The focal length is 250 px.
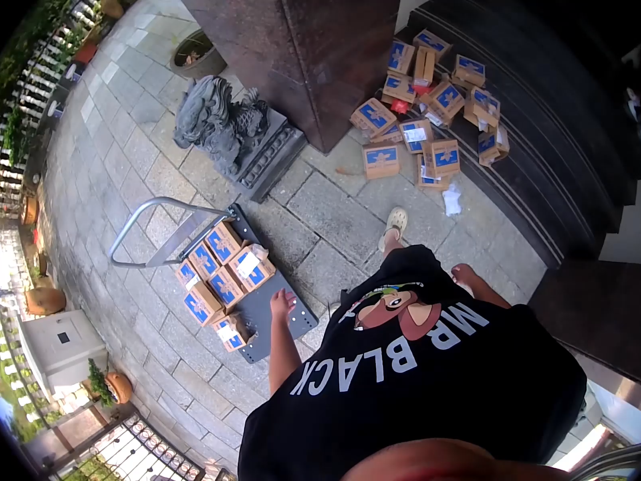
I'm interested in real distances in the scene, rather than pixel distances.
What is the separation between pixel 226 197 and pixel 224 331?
0.890 metres

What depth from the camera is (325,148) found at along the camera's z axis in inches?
57.26

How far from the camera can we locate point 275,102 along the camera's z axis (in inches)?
44.99

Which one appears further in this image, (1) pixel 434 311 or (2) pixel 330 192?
(2) pixel 330 192

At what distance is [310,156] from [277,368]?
1309 millimetres

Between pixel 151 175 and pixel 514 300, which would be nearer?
pixel 514 300

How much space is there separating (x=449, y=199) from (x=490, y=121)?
559 millimetres

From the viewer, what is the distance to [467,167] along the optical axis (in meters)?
1.342

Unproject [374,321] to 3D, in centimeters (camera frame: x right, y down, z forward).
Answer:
(7.7, 11.7, 33.7)

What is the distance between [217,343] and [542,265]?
2.565 m

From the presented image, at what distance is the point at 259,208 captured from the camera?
1.569 metres

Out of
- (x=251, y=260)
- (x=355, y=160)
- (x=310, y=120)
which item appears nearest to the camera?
(x=310, y=120)

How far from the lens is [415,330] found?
0.268 metres

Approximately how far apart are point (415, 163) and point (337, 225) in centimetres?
62.5

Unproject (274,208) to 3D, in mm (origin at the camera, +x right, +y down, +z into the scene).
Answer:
(-294, -201, 1566)

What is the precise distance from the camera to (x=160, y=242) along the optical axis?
174.8 centimetres

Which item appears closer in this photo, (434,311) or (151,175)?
(434,311)

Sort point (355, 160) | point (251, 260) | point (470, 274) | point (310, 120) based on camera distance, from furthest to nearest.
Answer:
1. point (355, 160)
2. point (251, 260)
3. point (310, 120)
4. point (470, 274)

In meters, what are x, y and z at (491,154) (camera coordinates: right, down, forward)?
(0.987, -0.501, 1.123)

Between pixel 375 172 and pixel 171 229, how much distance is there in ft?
5.199

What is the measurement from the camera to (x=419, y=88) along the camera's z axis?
3.789 ft

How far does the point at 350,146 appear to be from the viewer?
4.971ft

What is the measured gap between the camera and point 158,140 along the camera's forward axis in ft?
5.656
